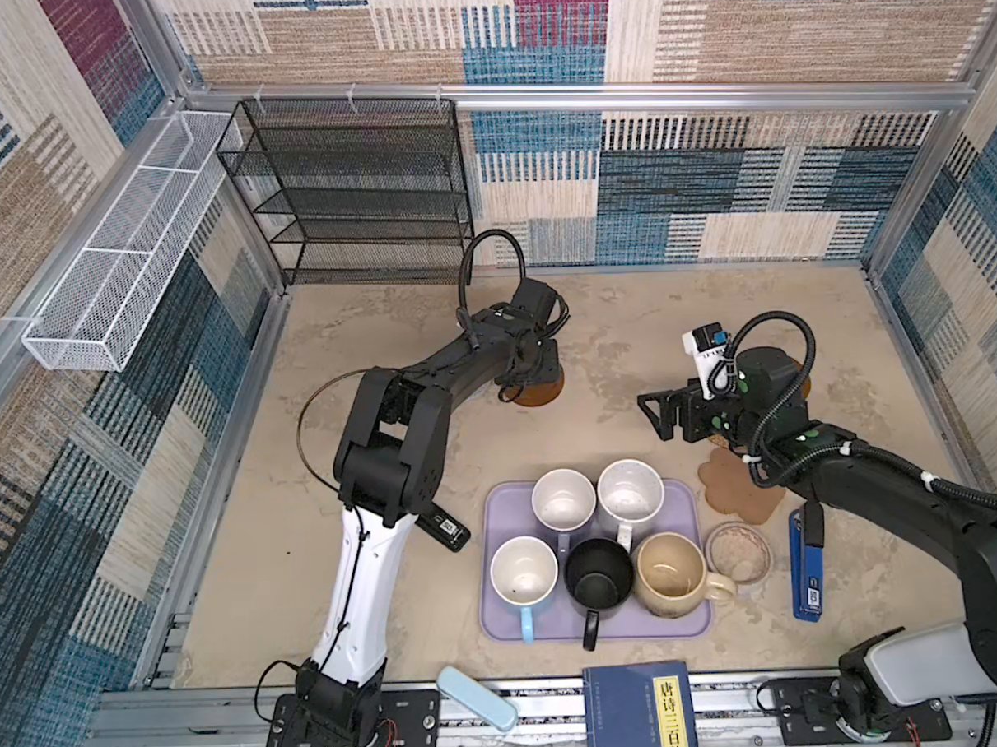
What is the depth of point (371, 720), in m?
0.678
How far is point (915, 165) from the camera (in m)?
1.078
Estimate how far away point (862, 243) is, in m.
1.234
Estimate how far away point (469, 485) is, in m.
0.945
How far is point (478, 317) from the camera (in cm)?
78.8
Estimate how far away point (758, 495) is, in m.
0.928
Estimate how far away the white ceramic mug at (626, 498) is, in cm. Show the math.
Real size ~ 11.3 cm
Edge pixels: (608, 536), (644, 460)
Size in pixels = sqrt((644 - 608)**2 + (536 - 460)**2) = 84 px
Focal length ~ 620 px
Distance from the camera = focal length * real size / size in pixels = 620 * 11.3 / 84 = 83.4 cm
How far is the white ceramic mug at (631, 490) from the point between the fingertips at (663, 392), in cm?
15.4
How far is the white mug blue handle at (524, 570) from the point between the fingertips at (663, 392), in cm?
31.3
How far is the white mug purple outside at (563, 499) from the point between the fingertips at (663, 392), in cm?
21.1
